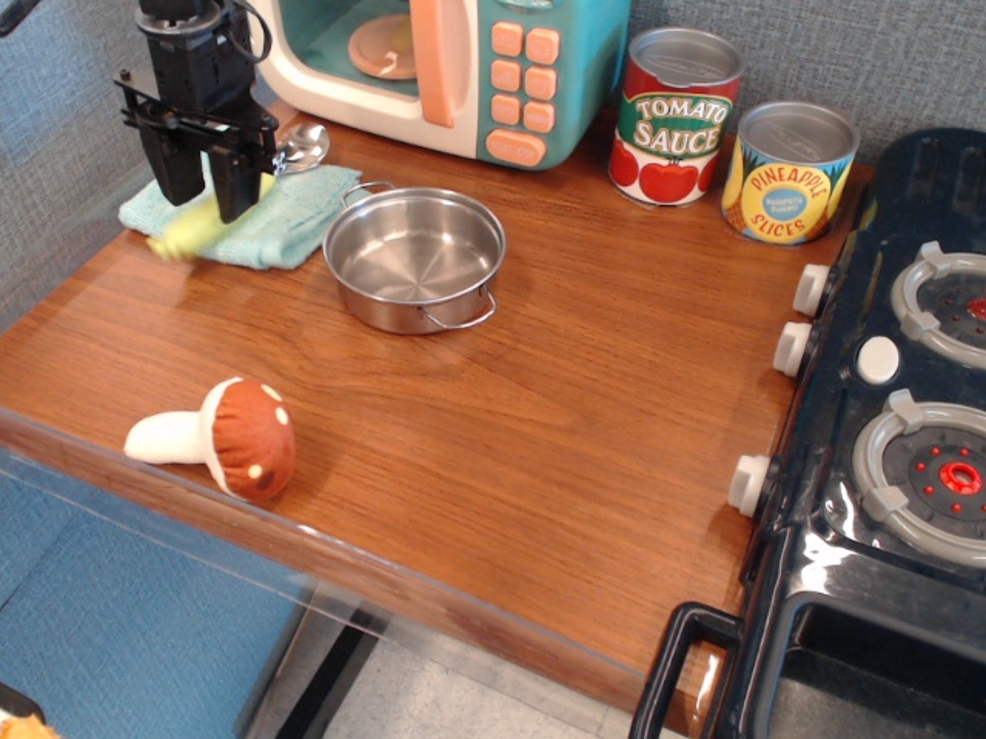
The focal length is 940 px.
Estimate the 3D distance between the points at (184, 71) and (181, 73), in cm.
0.3
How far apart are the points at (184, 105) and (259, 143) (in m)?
0.042
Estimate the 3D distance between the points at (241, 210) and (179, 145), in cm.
5.3
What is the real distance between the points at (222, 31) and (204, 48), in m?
0.015
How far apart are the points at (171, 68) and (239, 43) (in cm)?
3.9
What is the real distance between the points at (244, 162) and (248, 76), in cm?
4.9
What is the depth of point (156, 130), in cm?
50.5
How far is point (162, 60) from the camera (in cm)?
47.2
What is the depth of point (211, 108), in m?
0.488
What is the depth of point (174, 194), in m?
0.534
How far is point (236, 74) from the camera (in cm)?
49.6
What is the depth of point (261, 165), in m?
0.495
